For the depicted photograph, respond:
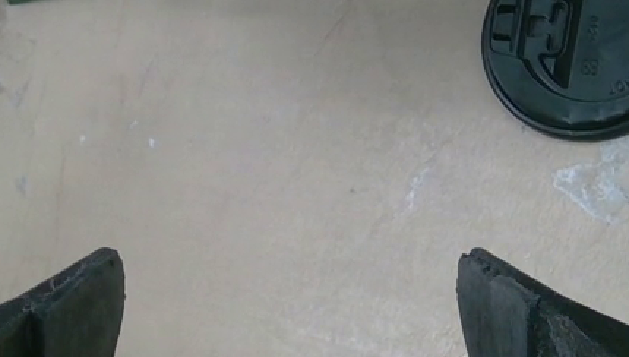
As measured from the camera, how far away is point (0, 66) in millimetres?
509

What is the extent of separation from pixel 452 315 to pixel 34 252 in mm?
340

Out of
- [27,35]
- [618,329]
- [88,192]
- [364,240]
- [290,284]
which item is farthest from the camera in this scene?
[27,35]

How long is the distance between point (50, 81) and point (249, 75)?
191 millimetres

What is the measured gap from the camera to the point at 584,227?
0.909ft

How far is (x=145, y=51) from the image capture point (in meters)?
0.419

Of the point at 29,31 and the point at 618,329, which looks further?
the point at 29,31

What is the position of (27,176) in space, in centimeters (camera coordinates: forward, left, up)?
(49.3, 22.7, 0.2)

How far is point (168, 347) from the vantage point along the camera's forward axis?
0.414 m

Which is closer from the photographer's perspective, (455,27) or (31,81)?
(455,27)

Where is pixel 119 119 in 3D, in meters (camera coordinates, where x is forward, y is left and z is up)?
(0.435, 0.135, 0.041)

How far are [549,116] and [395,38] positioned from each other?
0.090 meters

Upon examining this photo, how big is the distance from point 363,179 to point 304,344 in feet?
0.329

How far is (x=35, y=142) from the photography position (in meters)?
0.485

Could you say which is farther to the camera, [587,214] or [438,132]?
[438,132]

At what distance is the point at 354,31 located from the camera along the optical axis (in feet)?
1.101

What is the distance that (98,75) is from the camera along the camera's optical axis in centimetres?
44.5

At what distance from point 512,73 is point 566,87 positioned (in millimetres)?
23

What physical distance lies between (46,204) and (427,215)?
0.310 metres

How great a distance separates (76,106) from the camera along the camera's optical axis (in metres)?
0.458

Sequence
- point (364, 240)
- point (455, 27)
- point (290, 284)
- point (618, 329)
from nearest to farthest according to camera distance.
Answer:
point (618, 329), point (455, 27), point (364, 240), point (290, 284)

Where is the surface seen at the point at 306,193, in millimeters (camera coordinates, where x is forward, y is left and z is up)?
(353, 5, -9)

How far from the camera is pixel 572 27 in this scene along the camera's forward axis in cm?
26.5
